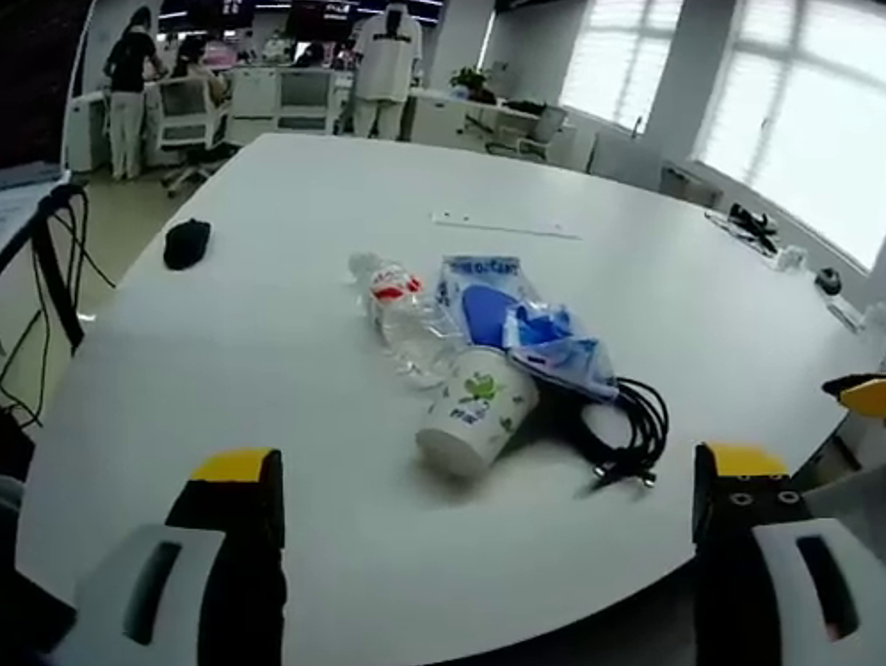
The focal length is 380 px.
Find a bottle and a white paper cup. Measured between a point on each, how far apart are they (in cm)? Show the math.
Bottle: pixel (418, 333), depth ~ 31.3 cm
White paper cup: pixel (483, 405), depth ~ 24.3 cm
Difference across the image ~ 6.8 cm
Depth difference = 31.3 - 24.3 = 7.0 cm
Distance = sqrt(difference across the image**2 + depth difference**2) = sqrt(6.8**2 + 7.0**2) = 9.8 cm
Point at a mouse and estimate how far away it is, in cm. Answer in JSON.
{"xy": [185, 241], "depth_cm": 35.0}
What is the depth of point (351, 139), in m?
1.030
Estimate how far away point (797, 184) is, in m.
1.839
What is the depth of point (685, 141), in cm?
279.6
